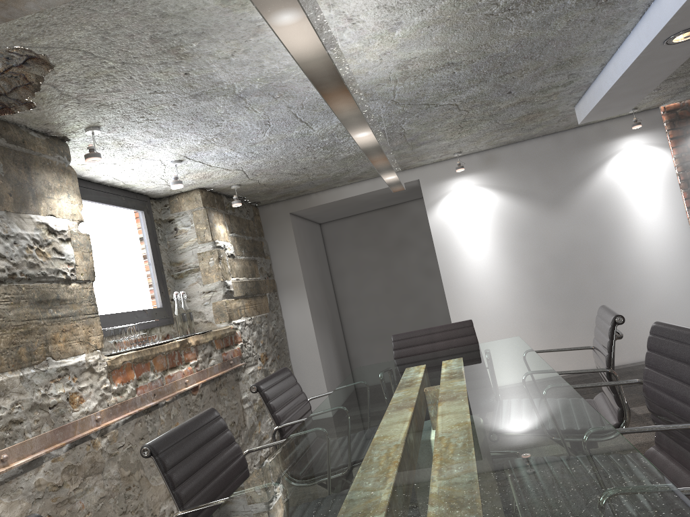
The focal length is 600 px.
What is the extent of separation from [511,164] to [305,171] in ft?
6.48

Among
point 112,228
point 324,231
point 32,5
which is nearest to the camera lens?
point 32,5

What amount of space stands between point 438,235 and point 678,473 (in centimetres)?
398

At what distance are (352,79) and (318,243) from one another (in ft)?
17.0

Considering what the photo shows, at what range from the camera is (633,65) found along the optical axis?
326 cm

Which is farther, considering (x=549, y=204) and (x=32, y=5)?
(x=549, y=204)

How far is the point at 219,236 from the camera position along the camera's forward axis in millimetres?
4638

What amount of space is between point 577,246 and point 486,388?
146 inches

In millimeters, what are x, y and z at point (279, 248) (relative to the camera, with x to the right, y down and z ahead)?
(-635, -102, 5832)

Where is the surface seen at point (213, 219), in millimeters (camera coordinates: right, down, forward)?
(-1013, -298, 4595)

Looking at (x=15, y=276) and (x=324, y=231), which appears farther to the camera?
(x=324, y=231)

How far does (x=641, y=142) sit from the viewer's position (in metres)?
5.27

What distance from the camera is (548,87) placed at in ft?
12.7

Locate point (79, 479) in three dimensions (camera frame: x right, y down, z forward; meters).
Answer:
(-1.10, 0.91, 2.47)

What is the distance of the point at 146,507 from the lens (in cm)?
289

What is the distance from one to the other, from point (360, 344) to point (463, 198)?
237cm

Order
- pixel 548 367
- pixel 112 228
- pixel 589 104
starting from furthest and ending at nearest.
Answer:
pixel 589 104 > pixel 112 228 > pixel 548 367

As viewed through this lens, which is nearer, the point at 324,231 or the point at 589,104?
the point at 589,104

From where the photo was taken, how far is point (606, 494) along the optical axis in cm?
100

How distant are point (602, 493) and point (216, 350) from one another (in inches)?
132

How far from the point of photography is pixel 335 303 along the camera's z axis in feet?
23.0

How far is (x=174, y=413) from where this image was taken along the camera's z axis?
3.35 meters

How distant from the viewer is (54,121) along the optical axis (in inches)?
105
